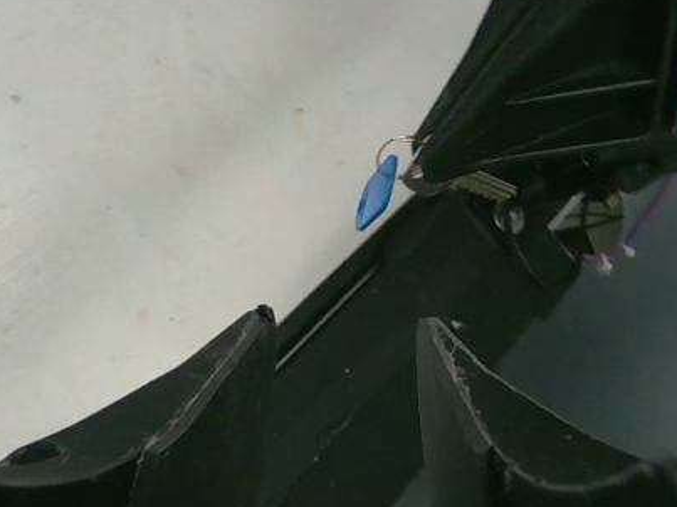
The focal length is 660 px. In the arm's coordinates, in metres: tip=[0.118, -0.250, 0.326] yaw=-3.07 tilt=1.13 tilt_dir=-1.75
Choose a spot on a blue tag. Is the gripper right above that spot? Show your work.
Blue tag: pixel (377, 193)
Going straight down, the gripper lands at: (137, 353)
Error right in the picture ≈ 0.051 m
Error up in the picture ≈ 0.057 m
Picture right, in the arm's axes = (cos(yaw), sin(yaw)) = (cos(-3.07), sin(-3.07)) = (-0.997, -0.072)
Picture up, in the arm's axes = (-sin(yaw), cos(yaw)) = (0.072, -0.997)
Move = error right × picture right + error up × picture up = 0.051 × (-0.997, -0.072) + 0.057 × (0.072, -0.997) = (-0.047, -0.061) m
New position = tip + move = (0.118, -0.250) + (-0.047, -0.061) = (0.071, -0.311) m
Distance to move = √((-0.047)² + (-0.061)²) = 0.077 m
Lined up (within 0.02 m)? 0.077 ≥ 0.02, so no
